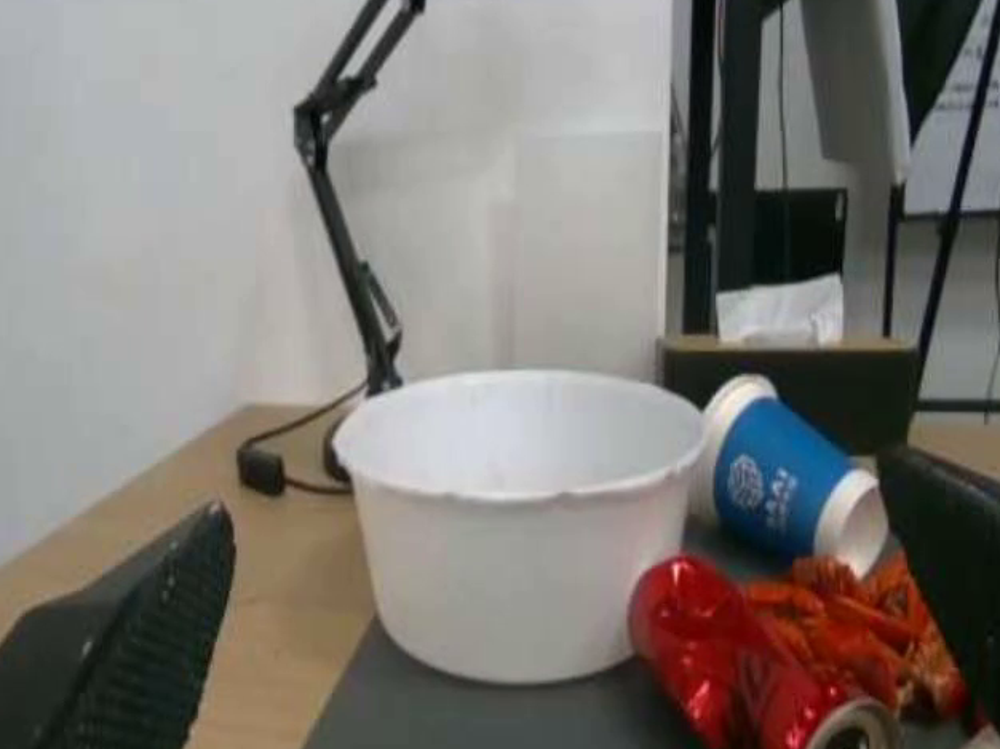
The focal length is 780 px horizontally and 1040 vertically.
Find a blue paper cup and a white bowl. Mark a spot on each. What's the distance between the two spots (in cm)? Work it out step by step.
Blue paper cup: at (775, 483), depth ≈ 51.2 cm
White bowl: at (472, 534), depth ≈ 38.9 cm
Difference across the image ≈ 19.9 cm
Depth difference = 51.2 - 38.9 = 12.3 cm
Distance = √(difference across the image² + depth difference²) = √(19.9² + 12.3²) = 23.4 cm
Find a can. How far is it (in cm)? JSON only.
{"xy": [802, 738], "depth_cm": 29.8}
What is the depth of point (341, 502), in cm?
67.0
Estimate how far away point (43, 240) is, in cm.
95.4
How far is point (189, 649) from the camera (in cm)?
10.1
